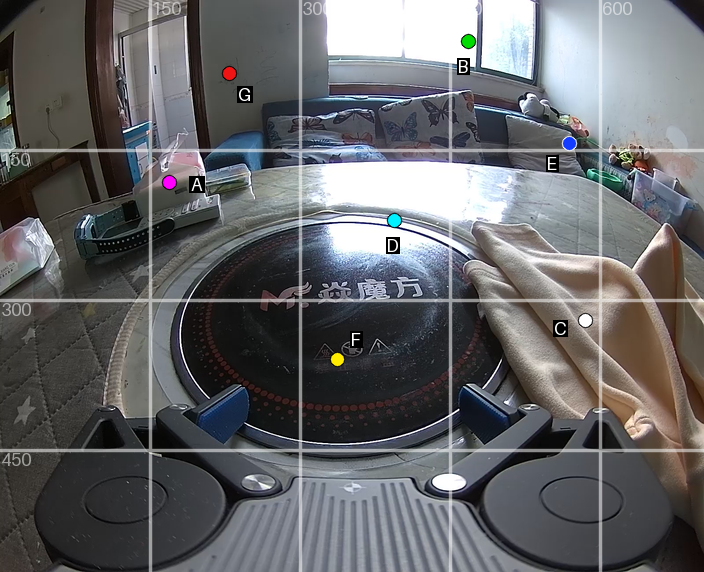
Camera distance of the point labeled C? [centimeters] 17.7 cm
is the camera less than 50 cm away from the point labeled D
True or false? true
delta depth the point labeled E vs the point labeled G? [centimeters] 25.1 cm
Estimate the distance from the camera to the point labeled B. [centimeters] 200.4 cm
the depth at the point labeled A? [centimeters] 30.7 cm
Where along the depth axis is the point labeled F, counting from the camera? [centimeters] 17.7 cm
